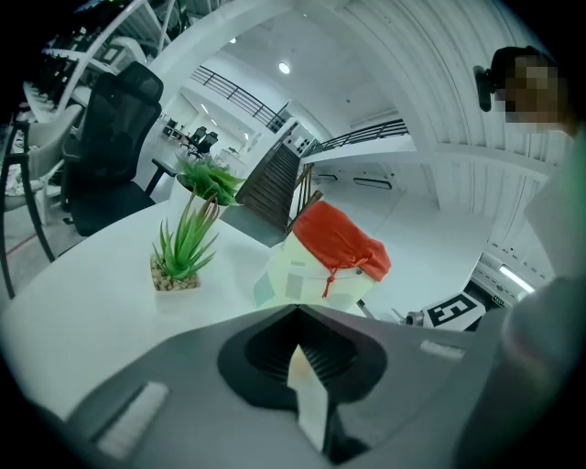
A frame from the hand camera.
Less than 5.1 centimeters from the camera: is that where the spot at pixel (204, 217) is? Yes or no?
no
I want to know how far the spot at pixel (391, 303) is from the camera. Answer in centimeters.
The spot at pixel (391, 303) sits about 184.0 centimeters away.
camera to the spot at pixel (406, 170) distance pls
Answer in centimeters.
201.6 centimeters or so.
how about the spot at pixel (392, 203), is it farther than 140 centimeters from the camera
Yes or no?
yes
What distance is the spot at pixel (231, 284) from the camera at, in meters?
That's 0.219 meters.
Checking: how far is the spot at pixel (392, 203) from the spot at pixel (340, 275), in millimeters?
That's roughly 3245 millimeters.
